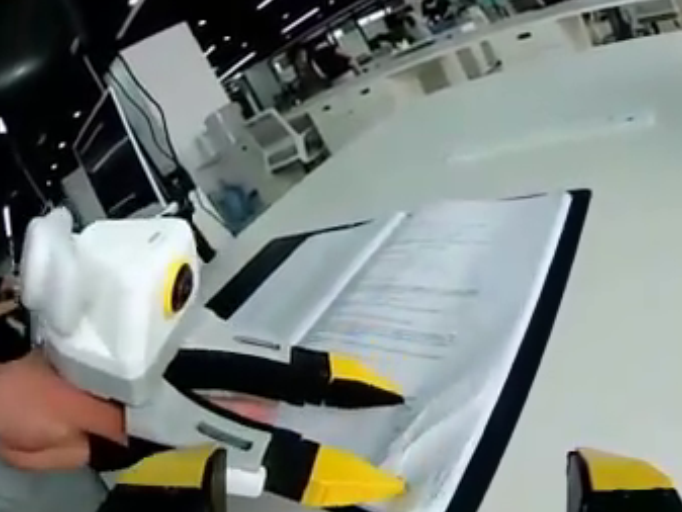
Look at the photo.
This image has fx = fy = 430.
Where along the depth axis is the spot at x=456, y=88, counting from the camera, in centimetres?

104.7 centimetres

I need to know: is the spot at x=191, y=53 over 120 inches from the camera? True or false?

true

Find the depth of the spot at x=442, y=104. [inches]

37.2 inches

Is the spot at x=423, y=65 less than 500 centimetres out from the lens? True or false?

true

